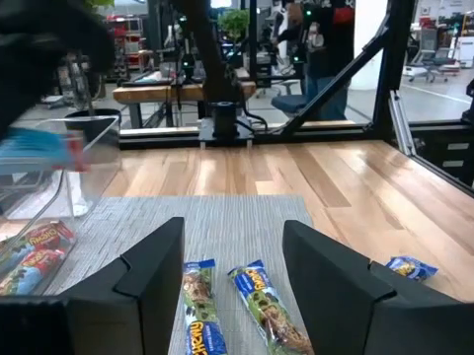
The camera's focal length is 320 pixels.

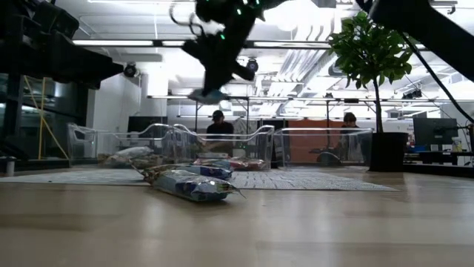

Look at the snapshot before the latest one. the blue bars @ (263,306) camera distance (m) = 0.29
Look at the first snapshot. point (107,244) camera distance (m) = 0.40
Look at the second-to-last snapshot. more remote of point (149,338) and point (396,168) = point (396,168)
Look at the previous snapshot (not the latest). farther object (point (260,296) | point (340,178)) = point (340,178)
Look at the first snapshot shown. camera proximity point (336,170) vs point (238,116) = point (336,170)
